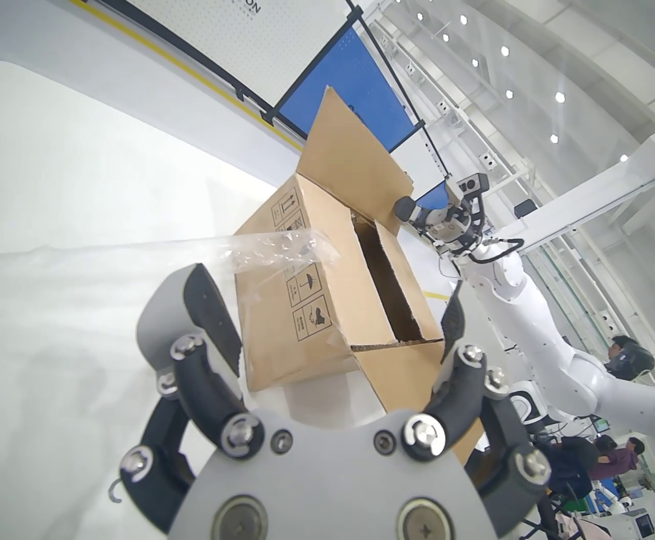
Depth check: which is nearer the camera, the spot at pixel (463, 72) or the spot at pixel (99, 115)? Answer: The spot at pixel (99, 115)
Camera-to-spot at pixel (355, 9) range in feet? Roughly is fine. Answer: 6 feet
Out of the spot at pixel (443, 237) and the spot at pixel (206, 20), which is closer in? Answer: The spot at pixel (443, 237)
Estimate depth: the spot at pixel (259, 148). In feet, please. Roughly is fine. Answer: 6 feet
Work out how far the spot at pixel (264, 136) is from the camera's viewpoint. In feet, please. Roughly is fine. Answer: 7 feet
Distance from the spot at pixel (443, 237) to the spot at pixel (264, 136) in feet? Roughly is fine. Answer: 7 feet
